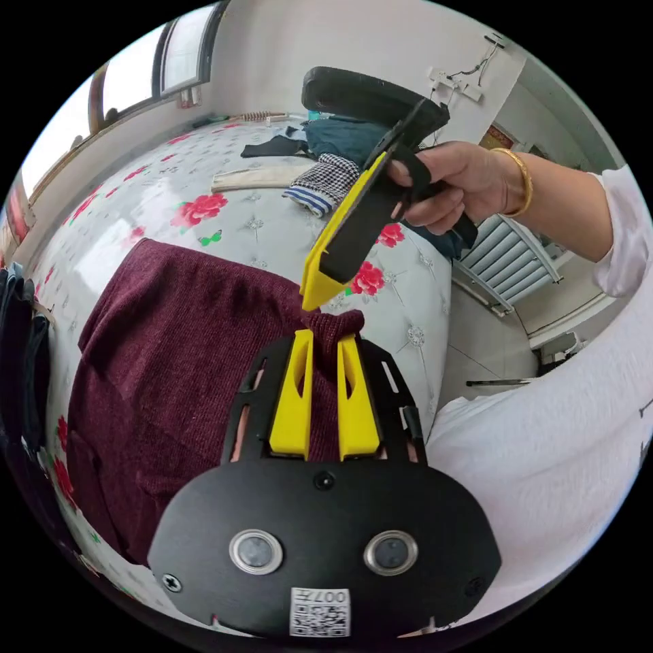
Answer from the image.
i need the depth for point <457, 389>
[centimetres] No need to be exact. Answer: 123 cm
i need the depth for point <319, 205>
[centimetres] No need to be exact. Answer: 32 cm
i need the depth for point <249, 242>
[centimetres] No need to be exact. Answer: 29 cm
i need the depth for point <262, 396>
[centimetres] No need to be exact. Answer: 8 cm
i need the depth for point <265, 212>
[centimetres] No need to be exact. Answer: 32 cm
